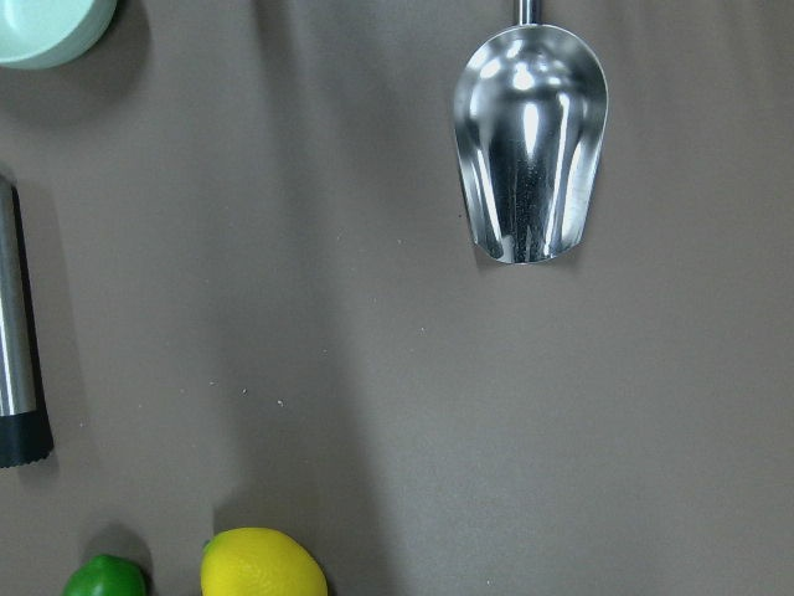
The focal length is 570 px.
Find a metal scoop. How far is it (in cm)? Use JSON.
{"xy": [530, 92], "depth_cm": 36.4}
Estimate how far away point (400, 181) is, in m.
0.404
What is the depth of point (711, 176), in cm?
39.1
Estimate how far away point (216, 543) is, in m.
0.371
